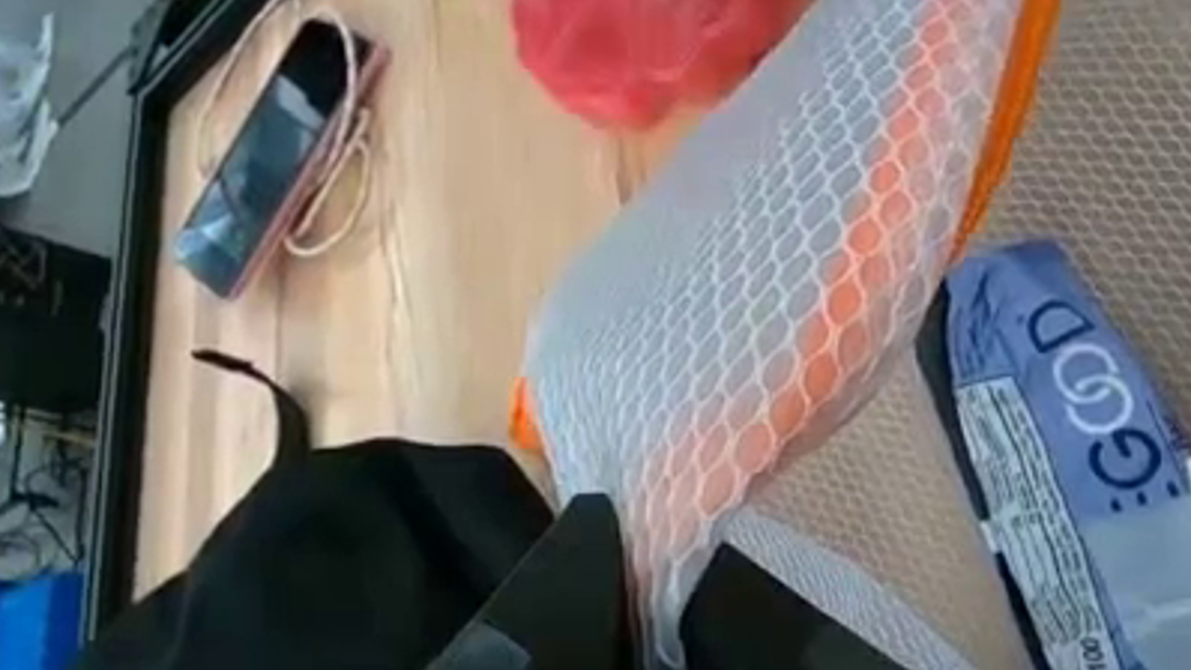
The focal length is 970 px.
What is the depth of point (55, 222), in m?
3.45
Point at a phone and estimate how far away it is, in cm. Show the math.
Location: (264, 183)
Opposite edges: (201, 283), (342, 51)
Size in pixels = √((342 − 201)² + (283 − 51)²) = 271 px
Physical size ≈ 13.9 cm
Distance = focal length × physical size / size in pixels = 970 × 13.9 / 271 = 49.8 cm
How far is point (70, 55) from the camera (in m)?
3.74
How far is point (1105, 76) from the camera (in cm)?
24.1
